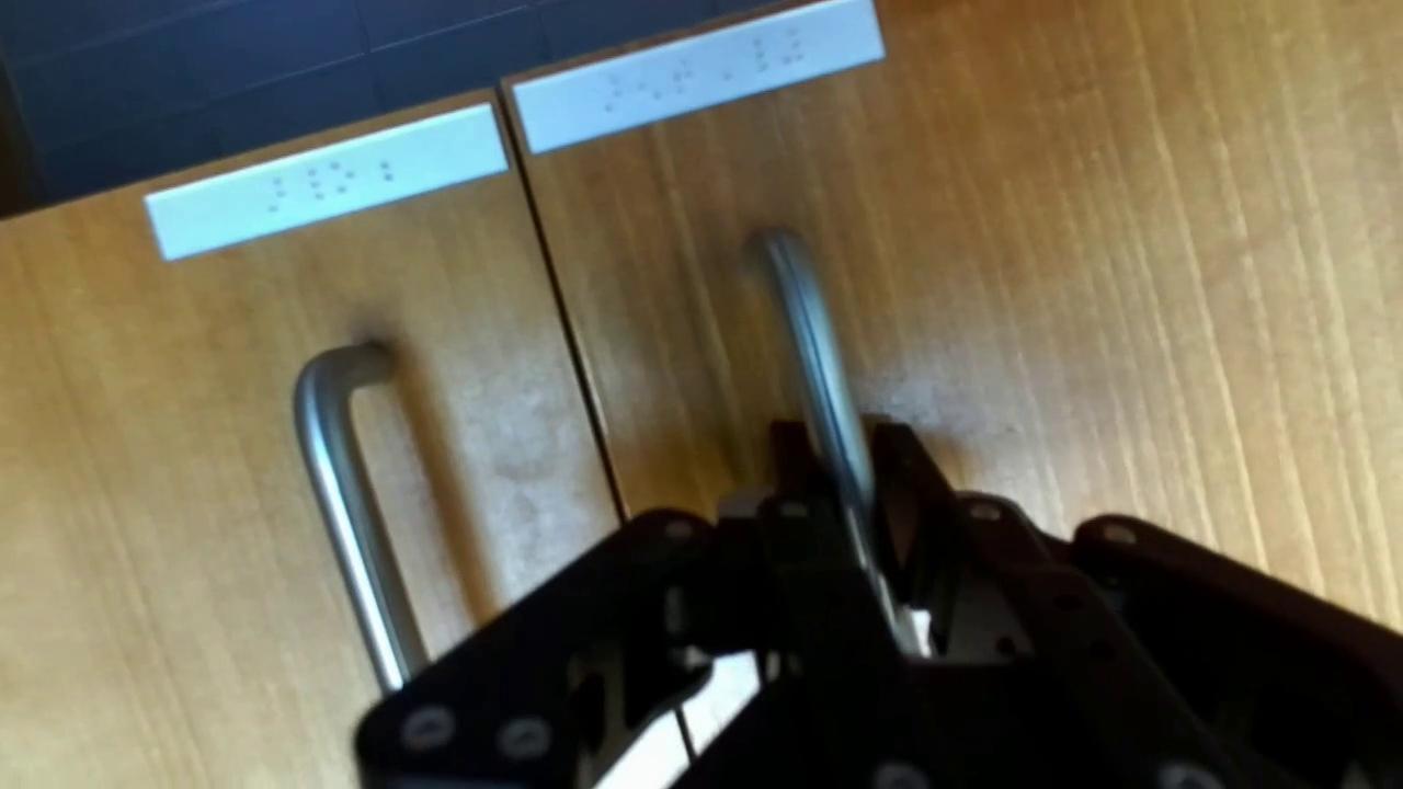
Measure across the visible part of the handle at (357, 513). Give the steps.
Actual span: about 6.3 cm
Opposite edges: (338, 349), (378, 681)
Apparent span = sqrt((378 - 338)^2 + (681 - 349)^2) = 334 px
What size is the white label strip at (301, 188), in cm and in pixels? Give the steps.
Actual span: about 7.7 cm
Opposite edges: (153, 228), (499, 136)
Apparent span = sqrt((499 - 153)^2 + (228 - 136)^2) = 358 px
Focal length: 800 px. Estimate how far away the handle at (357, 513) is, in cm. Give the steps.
Depth = focal length * actual span / apparent span = 800 * 6.3 / 334 = 15.1 cm
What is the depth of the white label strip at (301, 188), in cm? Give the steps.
Depth = focal length * actual span / apparent span = 800 * 7.7 / 358 = 17.2 cm
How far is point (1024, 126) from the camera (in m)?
0.167
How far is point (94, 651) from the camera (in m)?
0.179
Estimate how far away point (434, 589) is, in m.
0.180
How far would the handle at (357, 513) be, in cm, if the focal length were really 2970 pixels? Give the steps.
Depth = focal length * actual span / apparent span = 2970 * 6.3 / 334 = 56.0 cm
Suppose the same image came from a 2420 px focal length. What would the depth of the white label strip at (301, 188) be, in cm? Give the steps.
Depth = focal length * actual span / apparent span = 2420 * 7.7 / 358 = 52.1 cm
